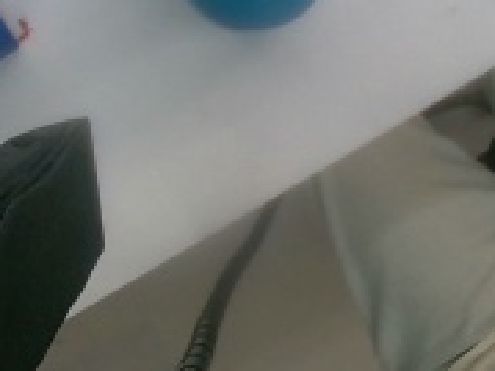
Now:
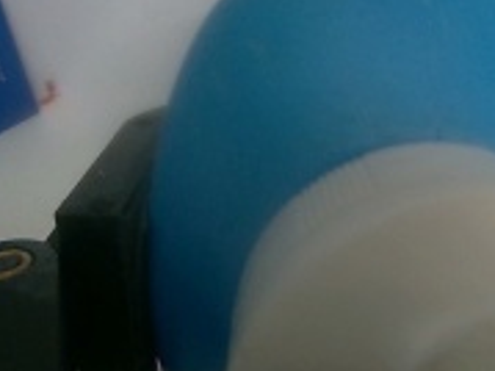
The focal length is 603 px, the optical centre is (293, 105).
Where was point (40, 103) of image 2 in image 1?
[17, 40]
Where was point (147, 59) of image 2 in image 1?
out of view
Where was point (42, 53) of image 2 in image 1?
out of view
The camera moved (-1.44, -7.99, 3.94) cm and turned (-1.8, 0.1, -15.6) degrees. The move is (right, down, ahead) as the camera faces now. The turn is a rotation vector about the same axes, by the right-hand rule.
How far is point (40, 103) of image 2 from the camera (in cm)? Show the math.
Same point in image 1: (17, 40)
Lens distortion: small
With the camera's turn undone = (17, 40) rotated by (1.8, -0.1, 15.6) degrees = (45, -52)
Disparity in y = -52 - 103 = -155 px
Pixels from centre = -52 - 105 = -157 px
Depth = (focal length * move down - pixels from centre * move ahead) / disparity = (603 * (-7.99) - (-157) * 3.94) / (-155) = (-4817.97 - (-618.58)) / (-155) = -4199.39 / (-155) = 27.1 cm
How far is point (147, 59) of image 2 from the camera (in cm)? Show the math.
Same point in image 1: out of view, so can't triangulate
Estimated depth ≈ 26.7 cm
